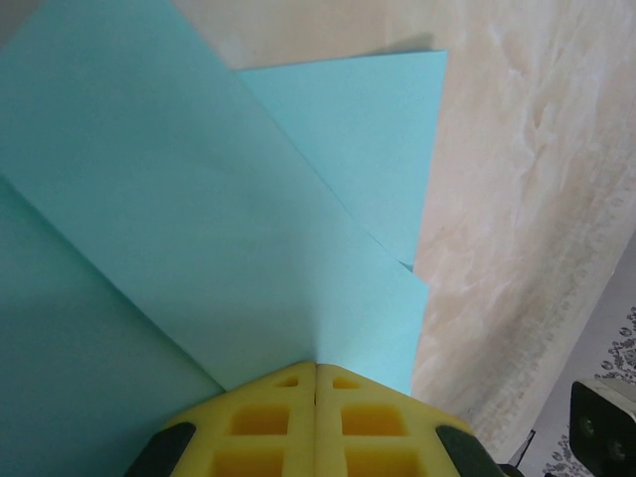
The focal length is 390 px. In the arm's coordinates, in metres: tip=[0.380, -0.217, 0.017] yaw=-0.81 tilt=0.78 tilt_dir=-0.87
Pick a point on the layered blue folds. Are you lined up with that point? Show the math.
Layered blue folds: pixel (248, 199)
Spot straight below the gripper: (308, 379)
Offset right in the image: about -0.013 m
Offset up in the image: about 0.051 m
Image right, in the arm's axes = (cos(yaw), sin(yaw)) = (cos(-0.81), sin(-0.81)) = (0.689, -0.724)
Image up, in the arm's axes = (-sin(yaw), cos(yaw)) = (0.724, 0.689)
Move = offset right * image right + offset up * image up = -0.013 * (0.689, -0.724) + 0.051 * (0.724, 0.689) = (0.028, 0.045) m
Goal = tip + move = (0.380, -0.217) + (0.028, 0.045) = (0.408, -0.172) m
Distance to move = sqrt(0.028^2 + 0.045^2) = 0.053 m
Lined up (within 0.02 m)? 0.053 >= 0.02, so no
